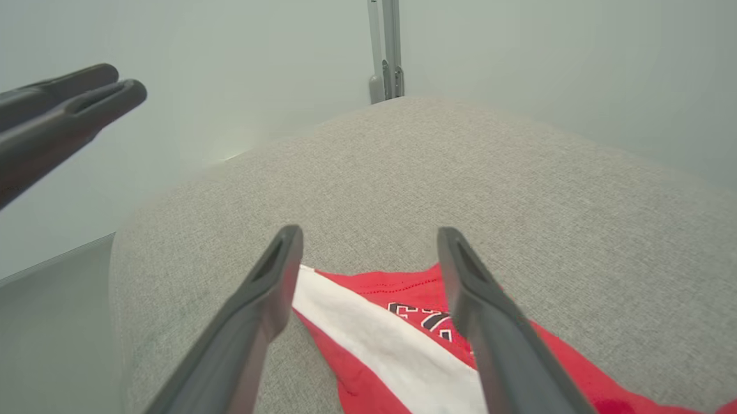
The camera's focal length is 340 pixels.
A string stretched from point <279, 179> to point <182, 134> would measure 58 centimeters.
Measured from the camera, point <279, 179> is 38 centimeters away.
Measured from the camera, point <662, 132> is 56 centimeters away.
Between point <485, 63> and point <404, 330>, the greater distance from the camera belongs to point <485, 63>.
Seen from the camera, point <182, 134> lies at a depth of 81 centimeters.
